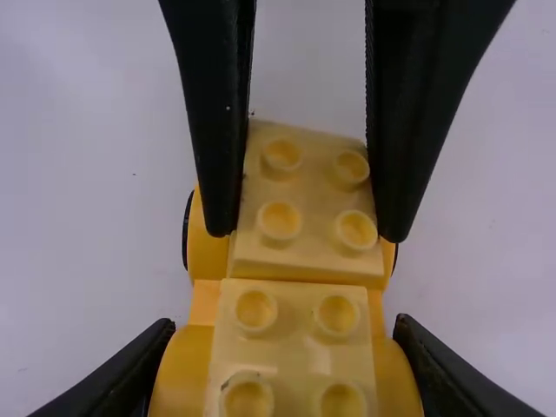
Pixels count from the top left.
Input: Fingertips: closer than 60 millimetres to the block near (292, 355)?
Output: Yes.
